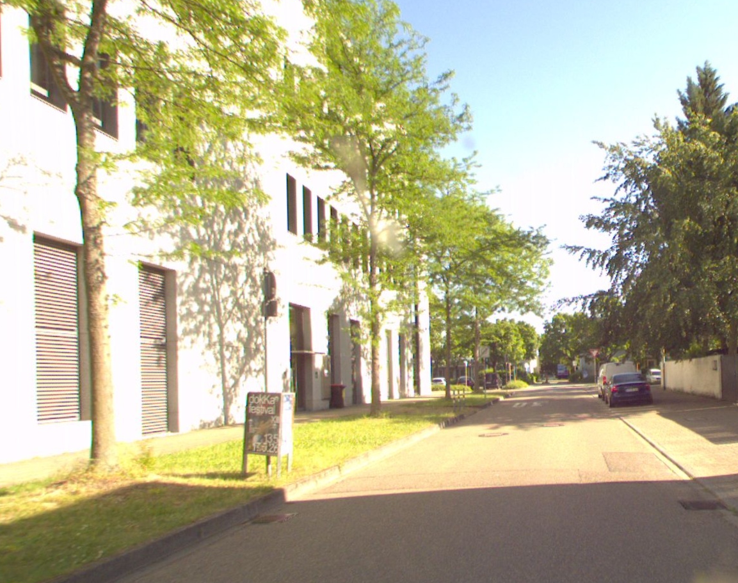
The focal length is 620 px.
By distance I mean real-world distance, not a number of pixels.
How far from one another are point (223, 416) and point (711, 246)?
18.5 metres

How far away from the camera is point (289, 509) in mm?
7814

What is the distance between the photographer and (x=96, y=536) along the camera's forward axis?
6.50 m

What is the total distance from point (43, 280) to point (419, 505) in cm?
1096

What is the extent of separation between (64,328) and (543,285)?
31863 mm

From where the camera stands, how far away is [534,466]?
9582mm

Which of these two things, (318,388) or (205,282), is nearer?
(205,282)

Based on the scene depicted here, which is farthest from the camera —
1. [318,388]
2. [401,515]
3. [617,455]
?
[318,388]

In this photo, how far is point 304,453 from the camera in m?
12.0

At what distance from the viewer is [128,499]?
8.12 meters

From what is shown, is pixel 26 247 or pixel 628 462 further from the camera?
pixel 26 247

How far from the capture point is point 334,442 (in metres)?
13.3

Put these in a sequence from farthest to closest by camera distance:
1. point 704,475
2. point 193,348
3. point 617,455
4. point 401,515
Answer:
1. point 193,348
2. point 617,455
3. point 704,475
4. point 401,515

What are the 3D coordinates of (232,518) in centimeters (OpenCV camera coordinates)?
(-145, 254, 751)

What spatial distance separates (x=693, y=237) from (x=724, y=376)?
574cm

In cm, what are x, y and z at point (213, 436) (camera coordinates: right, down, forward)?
(-355, 356, 1675)

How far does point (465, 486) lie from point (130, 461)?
14.5 feet

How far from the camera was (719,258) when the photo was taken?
2183cm

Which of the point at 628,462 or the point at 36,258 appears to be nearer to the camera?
the point at 628,462

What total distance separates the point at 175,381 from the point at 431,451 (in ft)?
28.3

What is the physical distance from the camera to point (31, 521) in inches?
289

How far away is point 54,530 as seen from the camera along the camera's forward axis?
6.76m

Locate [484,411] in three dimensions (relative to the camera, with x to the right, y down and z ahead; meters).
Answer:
(4.86, 5.00, 25.98)
